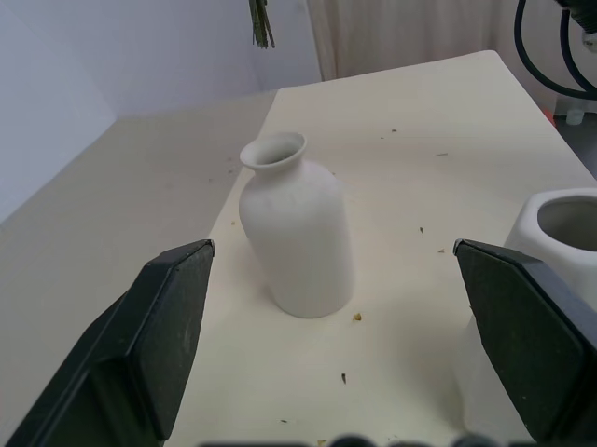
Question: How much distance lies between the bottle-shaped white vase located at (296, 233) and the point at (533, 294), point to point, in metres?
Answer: About 0.183 m apart.

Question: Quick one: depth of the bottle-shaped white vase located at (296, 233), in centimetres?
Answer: Maybe 24.7 cm.

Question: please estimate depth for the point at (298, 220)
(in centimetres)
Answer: 24.3 cm, roughly.

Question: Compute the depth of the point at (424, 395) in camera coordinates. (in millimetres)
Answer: 236 mm from the camera.

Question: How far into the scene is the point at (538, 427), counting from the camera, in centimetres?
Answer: The camera is 6.9 cm from the point at (538, 427).

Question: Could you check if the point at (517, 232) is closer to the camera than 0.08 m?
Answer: No

